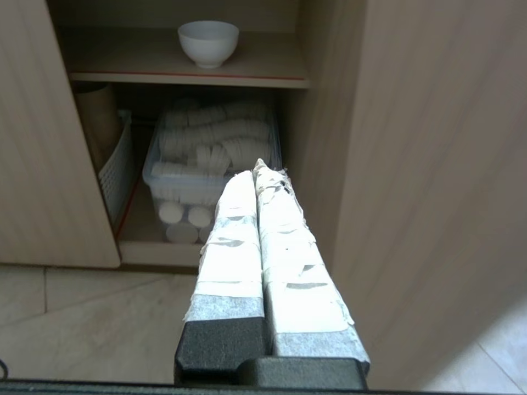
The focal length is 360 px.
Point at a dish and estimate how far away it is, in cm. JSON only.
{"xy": [208, 43], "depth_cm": 62.5}
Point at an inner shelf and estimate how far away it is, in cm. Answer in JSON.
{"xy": [136, 61], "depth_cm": 70.0}
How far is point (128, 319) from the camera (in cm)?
82.9
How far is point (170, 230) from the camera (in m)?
0.85
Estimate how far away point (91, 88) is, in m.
0.87
